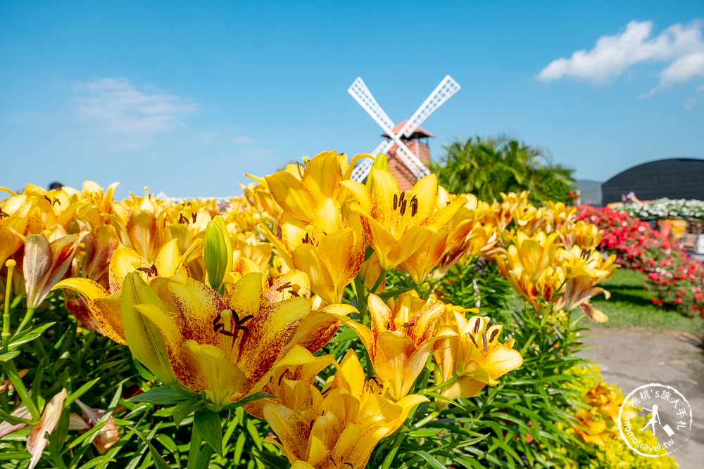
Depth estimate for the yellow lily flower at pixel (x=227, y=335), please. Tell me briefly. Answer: The distance between the lens and the yellow lily flower at pixel (x=227, y=335) is 35.2 centimeters.
